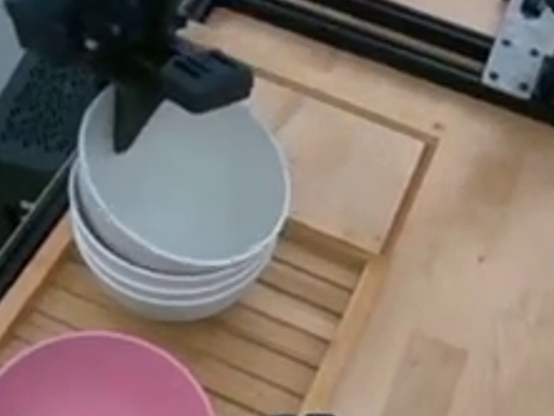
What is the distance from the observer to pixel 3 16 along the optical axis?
6.686 feet

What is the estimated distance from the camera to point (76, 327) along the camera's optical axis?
0.610 m

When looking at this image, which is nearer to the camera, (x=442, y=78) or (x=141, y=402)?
(x=141, y=402)

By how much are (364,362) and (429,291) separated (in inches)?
3.66

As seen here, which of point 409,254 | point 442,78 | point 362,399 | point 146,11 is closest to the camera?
point 146,11

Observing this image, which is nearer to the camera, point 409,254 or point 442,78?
point 409,254

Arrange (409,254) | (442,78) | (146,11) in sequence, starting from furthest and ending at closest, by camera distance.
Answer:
1. (442,78)
2. (409,254)
3. (146,11)

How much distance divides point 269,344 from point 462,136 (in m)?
0.309

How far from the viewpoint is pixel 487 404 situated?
628 mm

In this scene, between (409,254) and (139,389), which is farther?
(409,254)

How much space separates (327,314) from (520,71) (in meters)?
0.346

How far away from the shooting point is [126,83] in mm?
543

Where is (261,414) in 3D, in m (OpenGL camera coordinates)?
(-0.012, -0.153, -0.589)

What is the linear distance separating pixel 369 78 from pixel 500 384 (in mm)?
341

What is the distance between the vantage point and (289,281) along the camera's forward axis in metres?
0.666

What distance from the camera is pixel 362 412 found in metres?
0.608

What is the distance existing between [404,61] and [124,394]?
1.555 feet

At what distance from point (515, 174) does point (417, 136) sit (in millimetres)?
248

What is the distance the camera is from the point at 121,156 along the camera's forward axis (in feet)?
1.918

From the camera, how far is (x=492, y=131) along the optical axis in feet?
2.664

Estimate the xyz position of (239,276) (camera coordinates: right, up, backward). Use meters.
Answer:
(-0.026, -0.048, -0.555)

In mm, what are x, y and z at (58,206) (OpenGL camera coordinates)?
(-181, 0, -667)

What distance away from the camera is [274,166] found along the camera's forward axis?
579 mm
